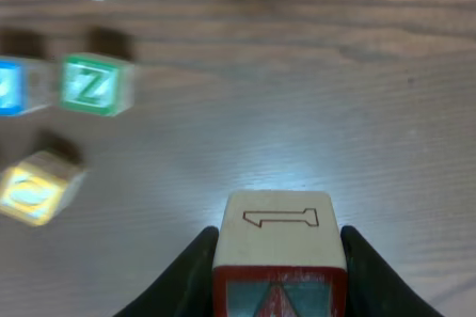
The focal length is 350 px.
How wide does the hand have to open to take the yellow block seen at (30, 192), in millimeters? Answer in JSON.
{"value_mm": 34}
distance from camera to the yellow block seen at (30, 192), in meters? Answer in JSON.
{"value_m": 0.202}
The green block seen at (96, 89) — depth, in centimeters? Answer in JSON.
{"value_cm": 19.2}
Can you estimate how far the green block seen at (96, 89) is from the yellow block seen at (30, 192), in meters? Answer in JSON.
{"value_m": 0.075}
